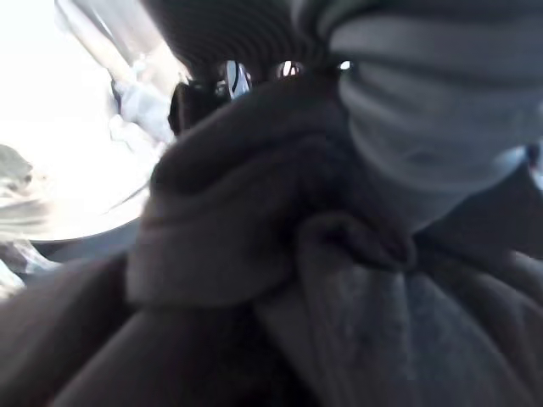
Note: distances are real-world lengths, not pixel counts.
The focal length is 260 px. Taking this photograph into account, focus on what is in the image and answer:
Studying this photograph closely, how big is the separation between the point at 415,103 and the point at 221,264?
0.052 meters

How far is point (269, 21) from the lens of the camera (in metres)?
0.066

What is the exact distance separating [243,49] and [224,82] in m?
0.034

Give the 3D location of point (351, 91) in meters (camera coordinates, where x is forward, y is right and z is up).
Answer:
(0.058, 0.016, 0.028)

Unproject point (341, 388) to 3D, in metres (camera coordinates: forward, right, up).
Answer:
(0.049, 0.012, -0.031)

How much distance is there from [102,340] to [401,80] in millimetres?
79

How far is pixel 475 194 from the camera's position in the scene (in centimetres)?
7.3

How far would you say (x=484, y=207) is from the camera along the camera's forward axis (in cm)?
7.2

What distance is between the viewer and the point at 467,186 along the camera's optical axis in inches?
2.38

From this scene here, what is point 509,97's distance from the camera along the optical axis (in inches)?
1.88

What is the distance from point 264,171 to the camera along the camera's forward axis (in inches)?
2.47

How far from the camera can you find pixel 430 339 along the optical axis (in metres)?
0.054

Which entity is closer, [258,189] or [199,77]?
[258,189]

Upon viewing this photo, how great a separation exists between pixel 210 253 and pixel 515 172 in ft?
0.265

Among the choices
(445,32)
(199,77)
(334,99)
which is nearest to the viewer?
(445,32)

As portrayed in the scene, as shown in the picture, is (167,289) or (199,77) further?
(199,77)

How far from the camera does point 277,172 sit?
0.208ft

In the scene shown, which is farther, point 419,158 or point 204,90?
point 204,90

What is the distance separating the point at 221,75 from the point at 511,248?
10.6 centimetres

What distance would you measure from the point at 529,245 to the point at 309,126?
0.067 meters

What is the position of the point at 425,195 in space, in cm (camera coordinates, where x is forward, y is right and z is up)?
(6.3, 3.5, 0.6)

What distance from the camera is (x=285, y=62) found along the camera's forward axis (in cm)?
8.2

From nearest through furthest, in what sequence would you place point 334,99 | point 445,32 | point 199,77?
point 445,32
point 334,99
point 199,77
